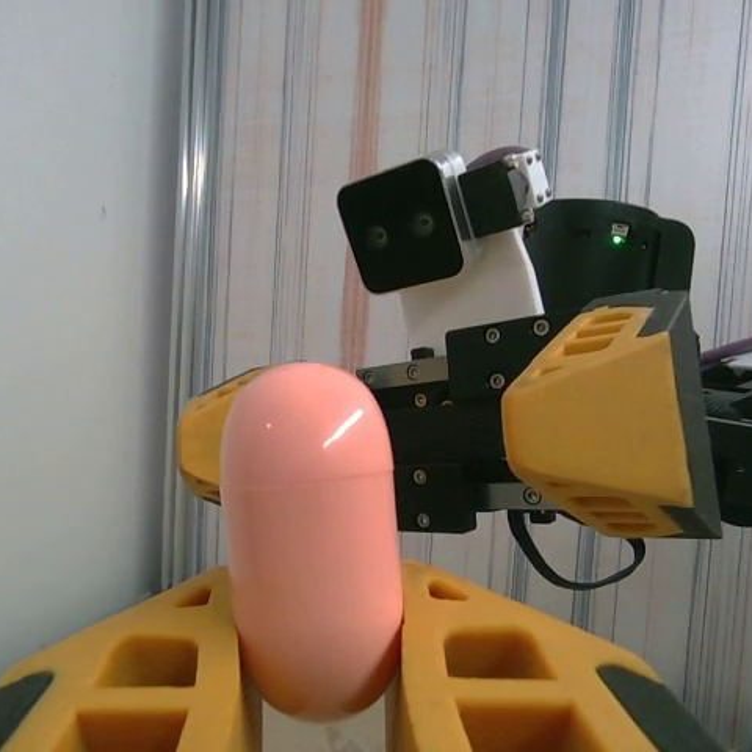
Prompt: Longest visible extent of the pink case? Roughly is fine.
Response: Roughly 0.04 metres.

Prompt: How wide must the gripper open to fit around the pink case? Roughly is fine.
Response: About 0.02 metres.

